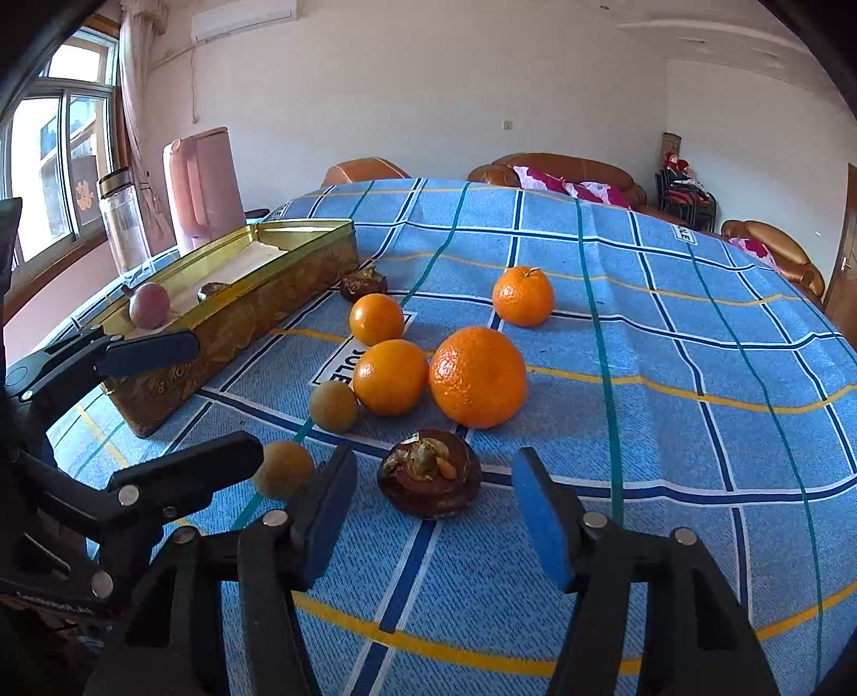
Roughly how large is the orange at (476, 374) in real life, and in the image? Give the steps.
True span: about 4.7 cm
Edge pixels: (453, 334), (504, 421)
Span in the image = sqrt((504 - 453)^2 + (421 - 334)^2) = 101 px
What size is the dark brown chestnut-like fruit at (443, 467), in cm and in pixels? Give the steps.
True span: about 3.7 cm
Edge pixels: (392, 503), (471, 448)
Span in the image = sqrt((471 - 392)^2 + (503 - 448)^2) = 96 px
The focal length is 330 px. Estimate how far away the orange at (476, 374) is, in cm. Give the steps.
Depth = focal length * true span / span in the image = 330 * 4.7 / 101 = 15.4 cm
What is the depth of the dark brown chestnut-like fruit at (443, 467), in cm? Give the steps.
Depth = focal length * true span / span in the image = 330 * 3.7 / 96 = 12.7 cm
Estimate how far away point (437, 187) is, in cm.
42.0
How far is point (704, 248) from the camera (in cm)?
30.0
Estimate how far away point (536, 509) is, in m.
0.089
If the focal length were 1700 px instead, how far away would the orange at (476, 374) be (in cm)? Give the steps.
Depth = focal length * true span / span in the image = 1700 * 4.7 / 101 = 79.1 cm
